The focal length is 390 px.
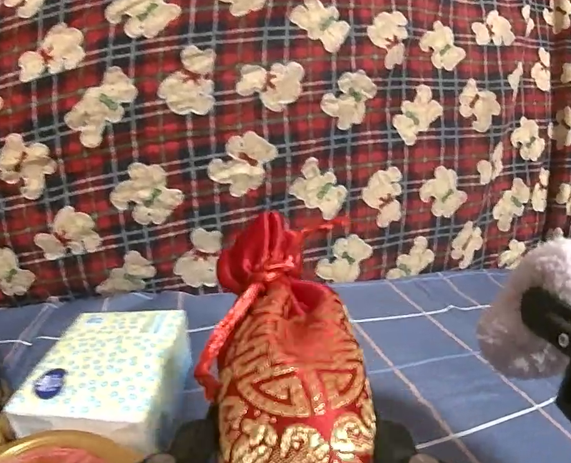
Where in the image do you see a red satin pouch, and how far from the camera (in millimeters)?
[294, 393], 78 millimeters

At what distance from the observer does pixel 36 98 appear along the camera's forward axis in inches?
12.94

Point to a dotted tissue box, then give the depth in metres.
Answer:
(104, 374), 0.194 metres

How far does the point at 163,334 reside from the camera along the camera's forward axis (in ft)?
0.81

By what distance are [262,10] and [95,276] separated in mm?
359

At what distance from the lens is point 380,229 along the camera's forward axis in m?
0.51

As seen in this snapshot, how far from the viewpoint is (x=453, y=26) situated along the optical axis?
457mm

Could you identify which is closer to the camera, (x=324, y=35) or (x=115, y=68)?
(x=115, y=68)

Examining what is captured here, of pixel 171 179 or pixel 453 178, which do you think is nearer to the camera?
pixel 171 179

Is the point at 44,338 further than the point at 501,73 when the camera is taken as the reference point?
No

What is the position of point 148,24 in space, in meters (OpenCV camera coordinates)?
(-0.142, -0.226, 0.345)

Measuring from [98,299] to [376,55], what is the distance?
44.8 centimetres

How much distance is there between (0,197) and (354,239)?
0.44 m

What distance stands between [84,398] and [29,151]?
301mm

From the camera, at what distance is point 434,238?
0.53 m

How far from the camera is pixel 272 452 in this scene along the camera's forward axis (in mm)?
70

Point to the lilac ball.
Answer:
[508,337]

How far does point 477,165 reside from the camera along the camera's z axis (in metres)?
0.51

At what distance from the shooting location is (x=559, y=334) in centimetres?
11.9

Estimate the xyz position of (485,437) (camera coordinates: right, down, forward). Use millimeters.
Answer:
(141, 138, 211)
